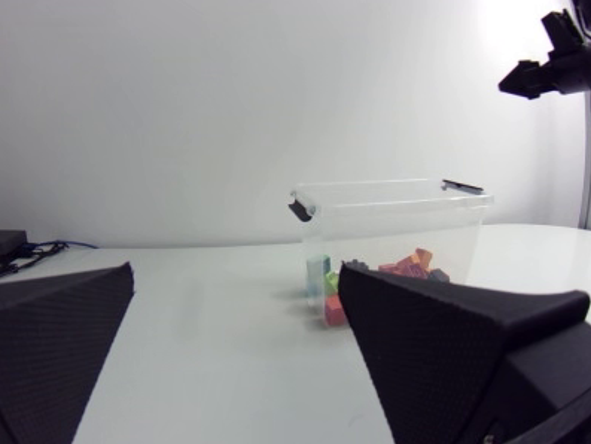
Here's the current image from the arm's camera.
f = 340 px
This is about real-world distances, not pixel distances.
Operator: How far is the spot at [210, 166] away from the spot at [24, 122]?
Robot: About 51.0 cm.
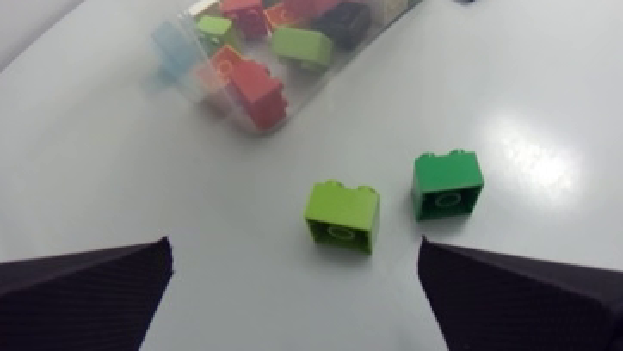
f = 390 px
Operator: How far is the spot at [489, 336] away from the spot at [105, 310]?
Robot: About 7.7 cm.
